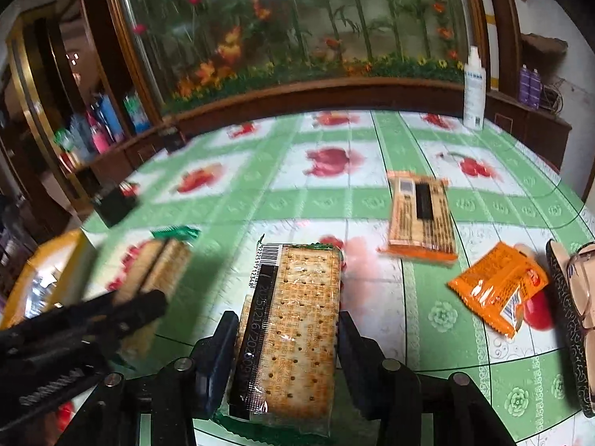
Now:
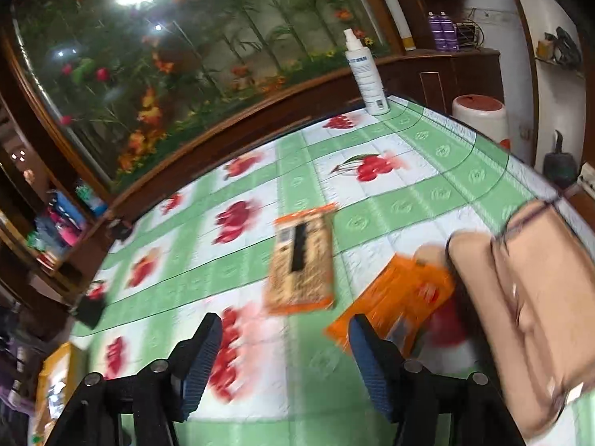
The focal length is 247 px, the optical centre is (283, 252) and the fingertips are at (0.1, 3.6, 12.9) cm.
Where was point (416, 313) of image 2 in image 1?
[527, 290]
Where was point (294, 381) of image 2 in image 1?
[411, 329]
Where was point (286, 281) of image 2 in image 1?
[416, 225]
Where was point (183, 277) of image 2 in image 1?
[259, 195]
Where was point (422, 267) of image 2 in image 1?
[525, 257]
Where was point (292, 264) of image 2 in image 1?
[417, 213]
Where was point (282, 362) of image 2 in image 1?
[399, 307]
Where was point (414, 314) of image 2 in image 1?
[526, 290]
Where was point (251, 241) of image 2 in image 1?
[354, 184]
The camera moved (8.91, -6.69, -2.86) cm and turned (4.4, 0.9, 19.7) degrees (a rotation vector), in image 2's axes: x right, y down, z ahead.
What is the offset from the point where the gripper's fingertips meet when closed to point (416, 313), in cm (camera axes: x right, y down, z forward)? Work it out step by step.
In image 1: (527, 290)
Lens distortion: too large to triangulate
Depth: about 14.5 cm
Right of the camera: about 8.9 cm
Down from the camera: about 4.1 cm
Offset = (right, down, depth) - fingertips = (8.9, 4.1, 14.5) - (0.1, 3.6, 12.9) = (8.8, 0.5, 1.6) cm
Between the fingers? no
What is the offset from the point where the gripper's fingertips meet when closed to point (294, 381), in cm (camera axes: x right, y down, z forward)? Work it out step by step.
In image 1: (411, 329)
Lens distortion: too large to triangulate
Depth: about 16.9 cm
Right of the camera: about 0.8 cm
Down from the camera: about 9.8 cm
Offset = (right, down, depth) - fingertips = (0.8, 9.8, 16.9) - (0.1, 3.6, 12.9) = (0.7, 6.2, 4.0) cm
Between the fingers? no
